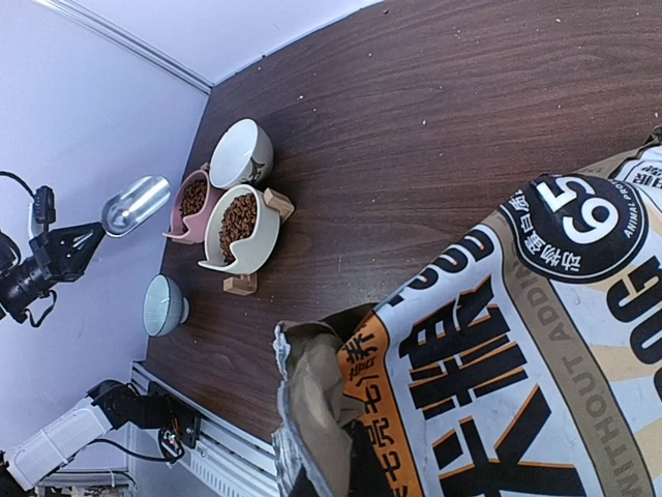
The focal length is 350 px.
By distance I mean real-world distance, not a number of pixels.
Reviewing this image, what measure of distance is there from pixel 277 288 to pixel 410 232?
7.75 inches

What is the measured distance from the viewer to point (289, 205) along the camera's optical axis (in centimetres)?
47.3

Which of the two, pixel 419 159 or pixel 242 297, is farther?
pixel 242 297

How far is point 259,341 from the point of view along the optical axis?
459 millimetres

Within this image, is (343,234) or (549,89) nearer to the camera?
(549,89)

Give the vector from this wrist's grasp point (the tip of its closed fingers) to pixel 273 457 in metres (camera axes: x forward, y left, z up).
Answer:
(0.299, 0.082, -0.216)

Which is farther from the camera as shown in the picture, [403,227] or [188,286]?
[188,286]

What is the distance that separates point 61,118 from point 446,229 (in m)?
0.776

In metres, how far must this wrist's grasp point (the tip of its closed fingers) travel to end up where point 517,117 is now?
0.351

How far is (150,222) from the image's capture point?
74.0cm

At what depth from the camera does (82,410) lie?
15.99 inches

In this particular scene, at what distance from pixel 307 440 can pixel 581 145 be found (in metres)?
0.343

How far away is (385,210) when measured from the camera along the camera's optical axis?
39.2 cm

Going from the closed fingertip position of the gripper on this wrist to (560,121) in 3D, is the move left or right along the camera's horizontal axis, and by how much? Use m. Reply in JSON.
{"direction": "right", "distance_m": 0.224}

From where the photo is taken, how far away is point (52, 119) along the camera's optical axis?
0.539m

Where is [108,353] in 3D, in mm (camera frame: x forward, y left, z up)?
(637, 503, -236)

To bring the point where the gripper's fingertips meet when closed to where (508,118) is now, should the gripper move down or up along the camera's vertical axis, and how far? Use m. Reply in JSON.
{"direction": "up", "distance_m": 0.190}

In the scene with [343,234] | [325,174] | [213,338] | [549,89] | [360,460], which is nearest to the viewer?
[360,460]

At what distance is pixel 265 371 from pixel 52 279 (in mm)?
319

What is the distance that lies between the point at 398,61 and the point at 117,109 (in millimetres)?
641

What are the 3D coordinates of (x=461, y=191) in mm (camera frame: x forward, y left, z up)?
(340, -128, 56)

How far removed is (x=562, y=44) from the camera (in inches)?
11.75

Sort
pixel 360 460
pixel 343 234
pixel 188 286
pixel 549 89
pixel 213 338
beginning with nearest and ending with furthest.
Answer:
pixel 360 460 → pixel 549 89 → pixel 343 234 → pixel 213 338 → pixel 188 286

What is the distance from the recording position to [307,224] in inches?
18.14

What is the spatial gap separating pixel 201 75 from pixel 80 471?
3.351 ft

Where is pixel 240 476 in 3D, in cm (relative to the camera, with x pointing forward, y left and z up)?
(41.2, 13.6, -32.6)

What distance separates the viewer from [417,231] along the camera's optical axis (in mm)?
360
